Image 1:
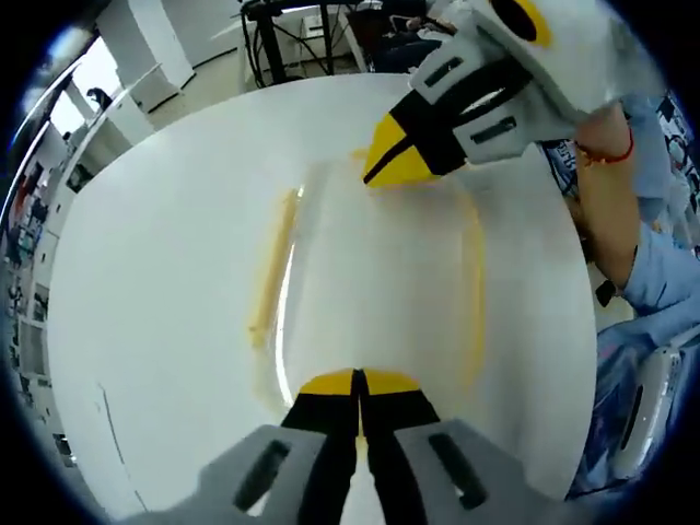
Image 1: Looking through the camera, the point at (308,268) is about 6 in away.
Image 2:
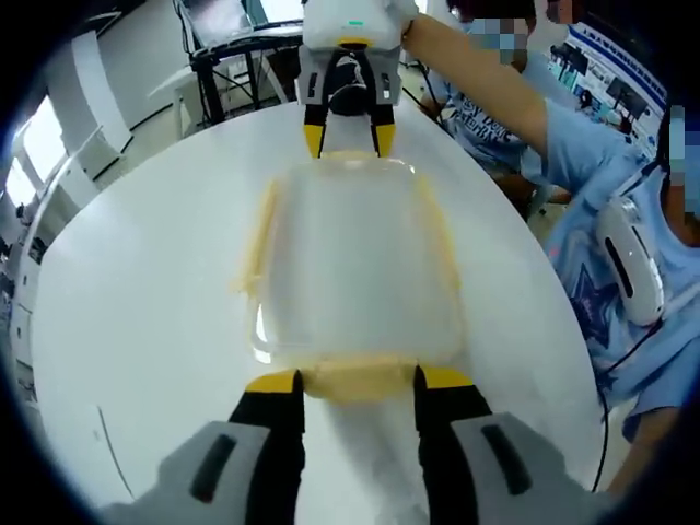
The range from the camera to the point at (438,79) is 20 in.
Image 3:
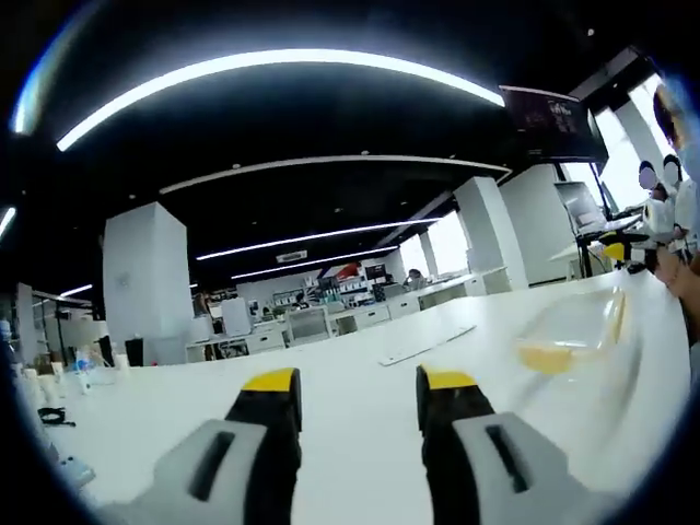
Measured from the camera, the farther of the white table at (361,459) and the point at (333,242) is the point at (333,242).
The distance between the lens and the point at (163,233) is 89 in.
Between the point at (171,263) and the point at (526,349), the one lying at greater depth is the point at (171,263).
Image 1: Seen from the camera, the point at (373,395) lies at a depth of 3 in.
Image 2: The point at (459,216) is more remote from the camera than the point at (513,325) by 2 in.
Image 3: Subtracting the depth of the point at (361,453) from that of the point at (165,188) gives 77 in.
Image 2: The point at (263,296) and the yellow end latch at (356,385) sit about 4 in from each other.
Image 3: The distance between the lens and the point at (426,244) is 222 in.
